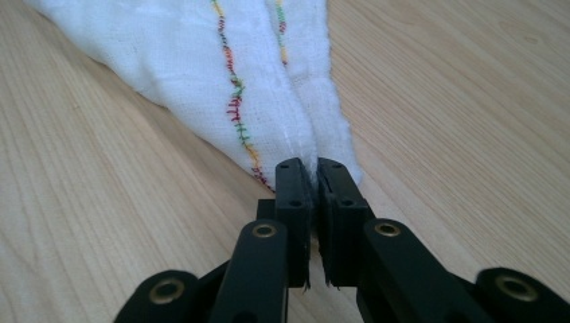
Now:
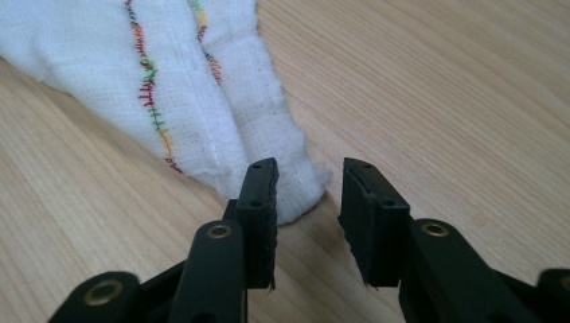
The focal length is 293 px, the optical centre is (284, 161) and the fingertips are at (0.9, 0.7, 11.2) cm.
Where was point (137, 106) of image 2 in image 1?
[226, 121]
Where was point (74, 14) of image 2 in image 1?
[177, 35]
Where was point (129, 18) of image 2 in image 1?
[222, 42]
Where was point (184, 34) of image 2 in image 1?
[270, 56]
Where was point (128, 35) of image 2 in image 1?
[220, 56]
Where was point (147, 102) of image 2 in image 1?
[234, 117]
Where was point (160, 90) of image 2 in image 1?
[246, 106]
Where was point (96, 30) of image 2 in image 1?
[194, 50]
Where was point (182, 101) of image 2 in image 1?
[265, 117]
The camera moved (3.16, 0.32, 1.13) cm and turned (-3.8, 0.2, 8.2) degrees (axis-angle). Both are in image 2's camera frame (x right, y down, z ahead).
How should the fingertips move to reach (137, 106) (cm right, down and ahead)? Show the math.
In image 1: (226, 121)
Lens distortion: small
With the camera's turn undone = (226, 121) rotated by (3.8, -0.2, -8.2) degrees = (218, 110)
Parallax in x = 218 - 137 = 81 px
Pixels from centre = 218 - 284 = -66 px
Depth = (focal length * move right - pixels from centre * move ahead) / parallax = (293 * 3.16 - (-66) * 1.13) / 81 = (925.88 - (-74.58)) / 81 = 1000.46 / 81 = 12.4 cm
Right of the camera = (x - centre x) * depth / focal length = (137 - 284) * 12.4 / 293 = -6.2 cm
Down from the camera = (y - centre y) * depth / focal length = (106 - 161) * 12.4 / 293 = -2.3 cm
Offset = (right, down, depth) - fingertips = (-6.2, -2.3, 12.4) - (0.9, 0.7, 11.2) = (-7.1, -3.0, 1.2) cm
Would closing now pinch that exact spot? no
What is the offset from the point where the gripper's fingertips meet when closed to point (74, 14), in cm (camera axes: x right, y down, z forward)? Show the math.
In image 1: (177, 35)
Lens distortion: small
With the camera's turn undone = (177, 35) rotated by (3.8, -0.2, -8.2) degrees = (154, 29)
Parallax in x = 154 - 74 = 80 px
Pixels from centre = 154 - 284 = -130 px
Depth = (focal length * move right - pixels from centre * move ahead) / parallax = (293 * 3.16 - (-130) * 1.13) / 80 = (925.88 - (-146.9)) / 80 = 1072.78 / 80 = 13.4 cm
Right of the camera = (x - centre x) * depth / focal length = (74 - 284) * 13.4 / 293 = -9.6 cm
Down from the camera = (y - centre y) * depth / focal length = (14 - 161) * 13.4 / 293 = -6.7 cm
Offset = (right, down, depth) - fingertips = (-9.6, -6.7, 13.4) - (0.9, 0.7, 11.2) = (-10.5, -7.4, 2.2) cm
Would closing now pinch that exact spot? no
